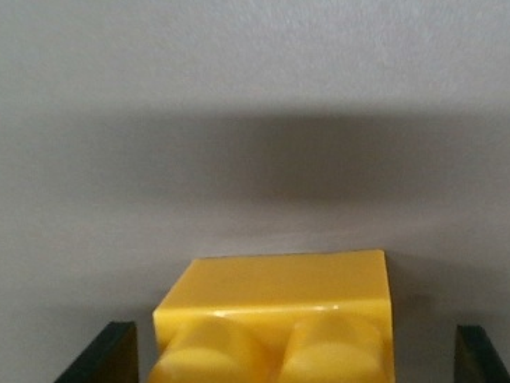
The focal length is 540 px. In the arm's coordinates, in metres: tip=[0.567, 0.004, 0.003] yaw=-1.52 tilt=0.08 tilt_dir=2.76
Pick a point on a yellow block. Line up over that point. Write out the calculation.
Yellow block: at (273, 350)
Going straight down, the gripper lands at: (298, 336)
Gap right in the image: about -0.004 m
Gap up in the image: about 0.009 m, after correcting for the viewing angle (in raw pixels, the point is below the landing spot)
Image right, in the arm's axes = (cos(yaw), sin(yaw)) = (cos(-1.52), sin(-1.52)) = (0.051, -0.999)
Image up, in the arm's axes = (-sin(yaw), cos(yaw)) = (0.999, 0.051)
Move = gap right * image right + gap up * image up = -0.004 * (0.051, -0.999) + 0.009 * (0.999, 0.051) = (0.009, 0.004) m
New position = tip + move = (0.567, 0.004) + (0.009, 0.004) = (0.576, 0.008) m
Length of the move = sqrt(0.009^2 + 0.004^2) = 0.010 m
Lined up already (within 0.02 m)? 0.010 < 0.02, so yes
